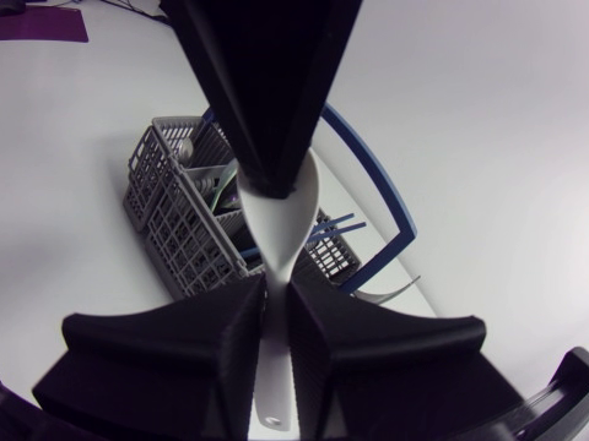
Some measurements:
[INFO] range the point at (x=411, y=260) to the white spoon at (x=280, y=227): 0.709 meters
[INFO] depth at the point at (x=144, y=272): 0.250 meters
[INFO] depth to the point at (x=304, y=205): 0.091 meters
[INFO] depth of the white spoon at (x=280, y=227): 0.092 meters
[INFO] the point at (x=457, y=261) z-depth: 0.646 meters
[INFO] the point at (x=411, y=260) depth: 0.712 meters
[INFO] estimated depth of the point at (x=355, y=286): 0.223 meters
